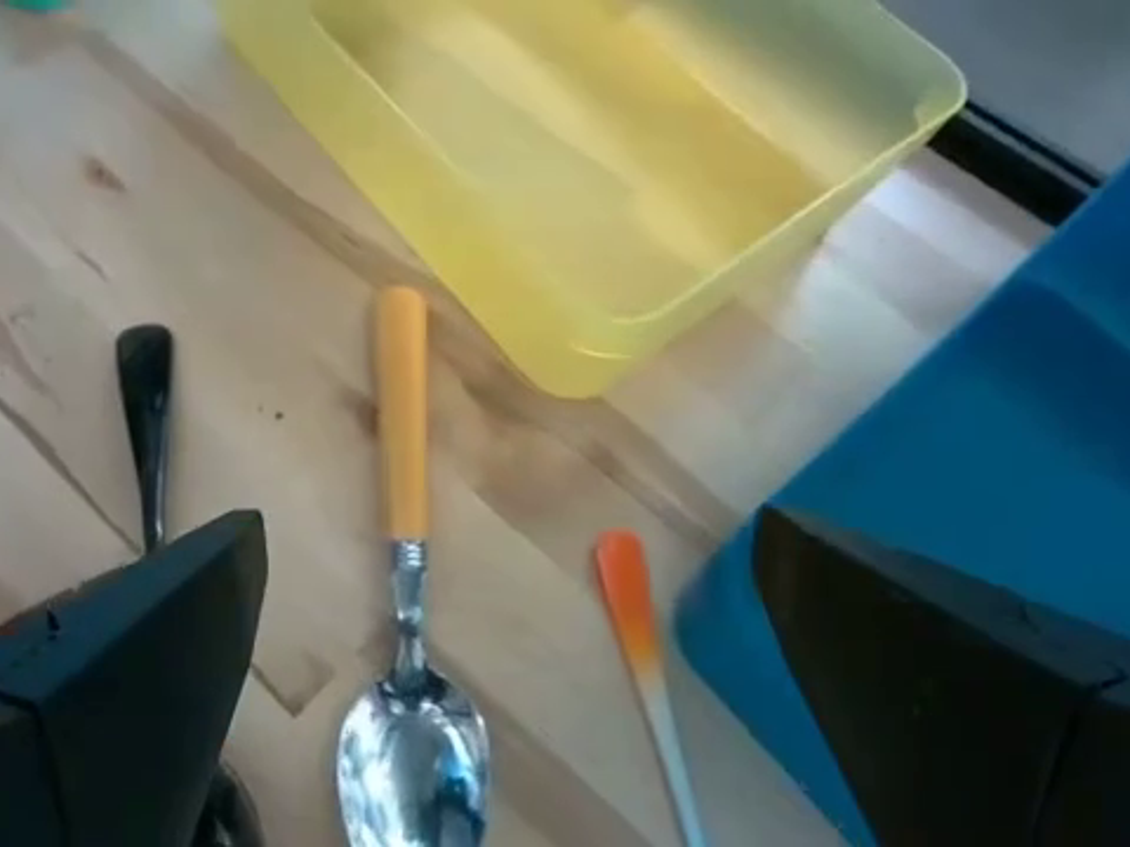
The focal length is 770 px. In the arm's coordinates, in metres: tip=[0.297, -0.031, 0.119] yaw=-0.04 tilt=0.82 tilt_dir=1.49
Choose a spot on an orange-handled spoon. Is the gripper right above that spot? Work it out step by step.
Orange-handled spoon: at (403, 587)
Spot straight below the gripper: (474, 680)
Offset right in the picture ≈ -0.022 m
Offset up in the picture ≈ 0.025 m
Picture right, in the arm's axes = (cos(yaw), sin(yaw)) = (cos(-0.04), sin(-0.04)) = (0.999, -0.040)
Picture up, in the arm's axes = (-sin(yaw), cos(yaw)) = (0.040, 0.999)
Move = offset right × picture right + offset up × picture up = -0.022 × (0.999, -0.040) + 0.025 × (0.040, 0.999) = (-0.021, 0.026) m
New position = tip + move = (0.297, -0.031) + (-0.021, 0.026) = (0.276, -0.005) m
Distance to move = √((-0.021)² + 0.026²) = 0.033 m
Lined up (within 0.02 m)? 0.033 ≥ 0.02, so no
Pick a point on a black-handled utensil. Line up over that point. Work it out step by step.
Black-handled utensil: at (142, 412)
Spot straight below the gripper: (474, 680)
Offset right in the picture ≈ -0.109 m
Offset up in the picture ≈ 0.081 m
Picture right, in the arm's axes = (cos(yaw), sin(yaw)) = (cos(-0.04), sin(-0.04)) = (0.999, -0.040)
Picture up, in the arm's axes = (-sin(yaw), cos(yaw)) = (0.040, 0.999)
Move = offset right × picture right + offset up × picture up = -0.109 × (0.999, -0.040) + 0.081 × (0.040, 0.999) = (-0.106, 0.085) m
New position = tip + move = (0.297, -0.031) + (-0.106, 0.085) = (0.191, 0.054) m
Distance to move = √((-0.106)² + 0.085²) = 0.136 m
Lined up to begin with (within 0.02 m)? 0.136 ≥ 0.02, so no
